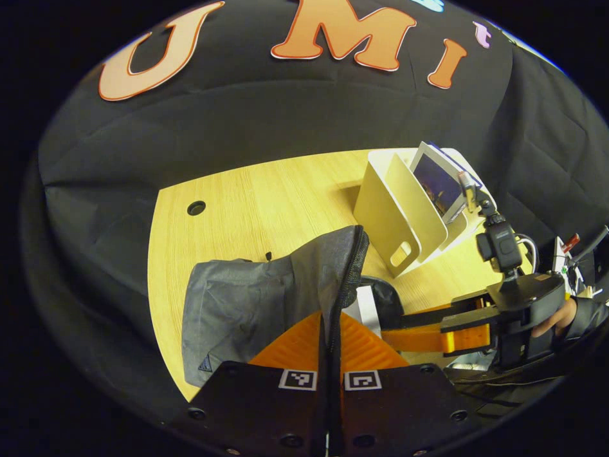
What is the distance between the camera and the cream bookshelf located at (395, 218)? 14.4 in
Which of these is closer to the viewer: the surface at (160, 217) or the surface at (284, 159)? The surface at (160, 217)
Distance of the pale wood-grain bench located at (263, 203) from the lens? 22.1 in
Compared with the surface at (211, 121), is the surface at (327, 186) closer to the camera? No
